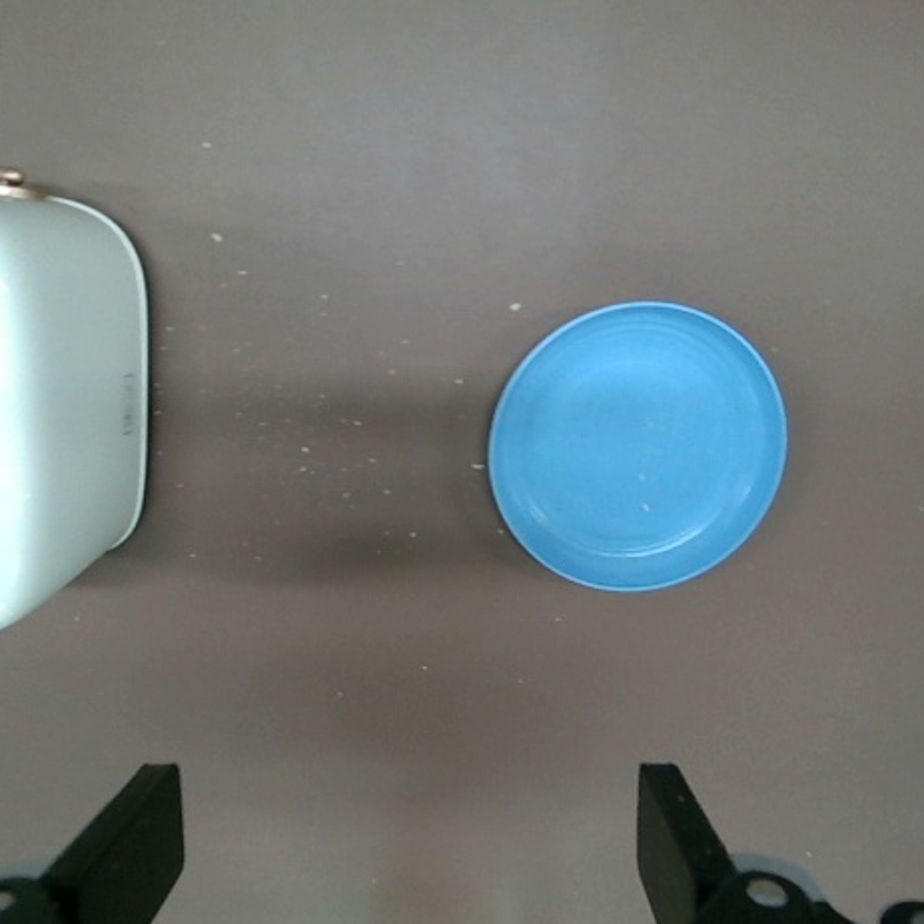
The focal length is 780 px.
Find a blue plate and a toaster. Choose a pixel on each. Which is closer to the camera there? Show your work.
Blue plate: at (639, 430), depth ≈ 53.2 cm
Toaster: at (0, 278), depth ≈ 34.8 cm
Compare the depths: 34.8 < 53.2
Answer: toaster
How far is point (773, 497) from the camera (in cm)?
52.7
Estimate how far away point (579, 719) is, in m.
0.60
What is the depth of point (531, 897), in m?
0.65
